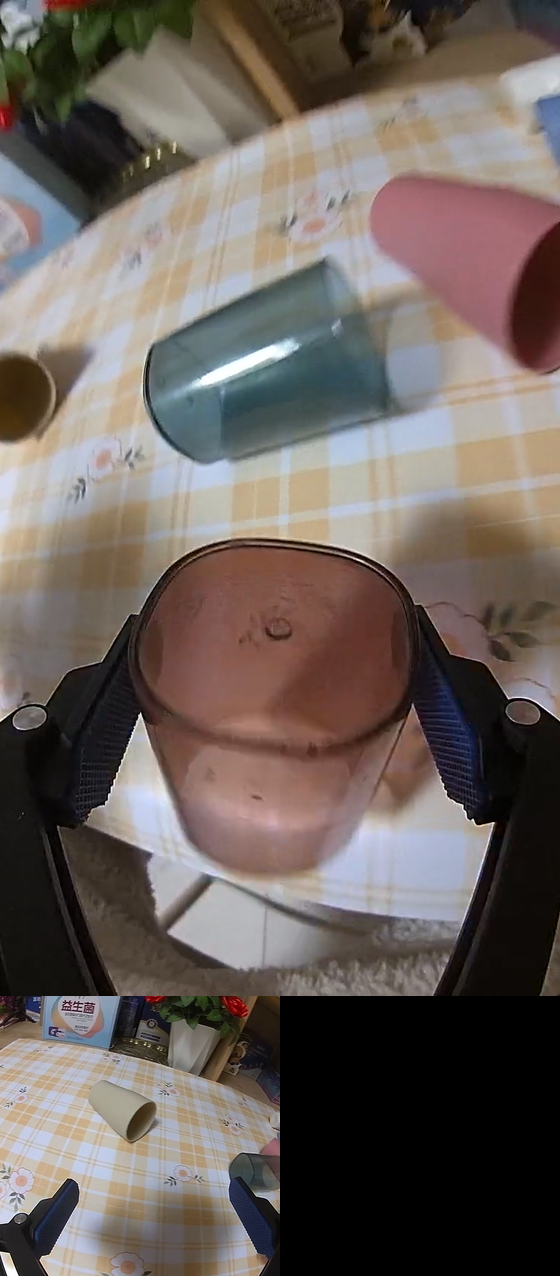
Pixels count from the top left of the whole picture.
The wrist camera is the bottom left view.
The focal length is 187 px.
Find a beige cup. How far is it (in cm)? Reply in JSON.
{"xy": [124, 1114], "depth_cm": 25.9}
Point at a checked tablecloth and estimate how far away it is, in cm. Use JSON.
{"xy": [63, 1136], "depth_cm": 26.8}
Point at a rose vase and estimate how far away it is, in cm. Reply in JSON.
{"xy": [194, 1045], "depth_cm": 50.3}
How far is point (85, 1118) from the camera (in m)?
0.308
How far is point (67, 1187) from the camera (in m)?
0.093
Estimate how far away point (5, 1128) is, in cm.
23.8
